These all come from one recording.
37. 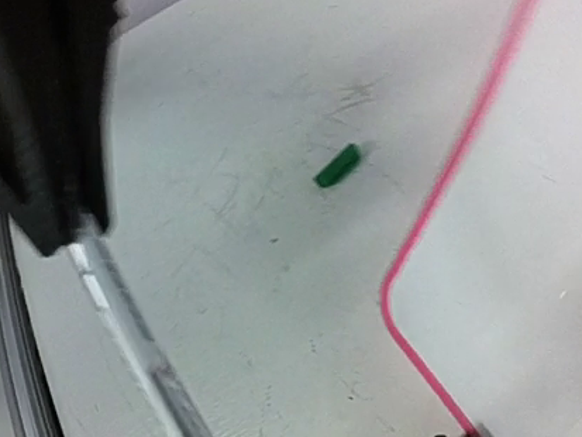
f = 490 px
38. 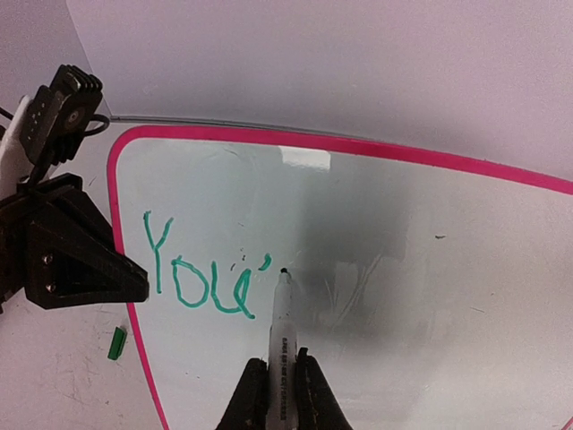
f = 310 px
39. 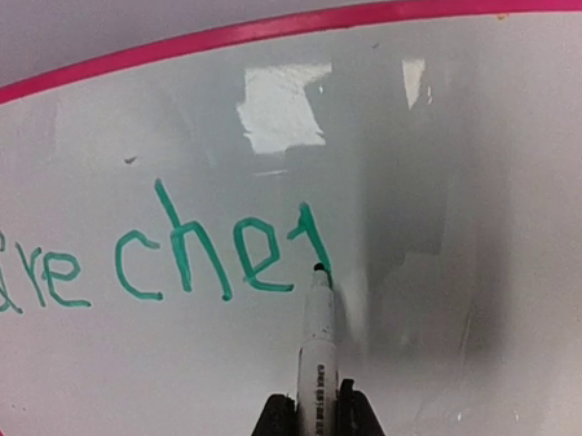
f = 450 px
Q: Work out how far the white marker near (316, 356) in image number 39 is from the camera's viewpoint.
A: Around 0.103 m.
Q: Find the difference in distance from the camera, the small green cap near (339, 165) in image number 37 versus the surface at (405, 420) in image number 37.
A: Around 0.108 m.
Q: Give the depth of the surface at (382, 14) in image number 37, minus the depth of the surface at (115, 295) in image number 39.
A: 0.314 m.
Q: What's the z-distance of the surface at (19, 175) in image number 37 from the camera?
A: Around 0.119 m.
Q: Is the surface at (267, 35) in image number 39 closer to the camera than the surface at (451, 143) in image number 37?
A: Yes.
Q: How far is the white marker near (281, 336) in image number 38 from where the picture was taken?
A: Around 0.101 m.
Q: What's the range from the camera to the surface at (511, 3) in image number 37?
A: Around 0.437 m.
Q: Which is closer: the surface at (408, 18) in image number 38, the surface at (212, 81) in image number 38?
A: The surface at (408, 18) in image number 38.
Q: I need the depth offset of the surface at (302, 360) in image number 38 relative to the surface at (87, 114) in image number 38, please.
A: Around -0.061 m.
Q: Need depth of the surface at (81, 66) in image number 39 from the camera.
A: Around 0.131 m.
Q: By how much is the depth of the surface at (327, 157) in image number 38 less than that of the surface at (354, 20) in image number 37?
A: 0.353 m.
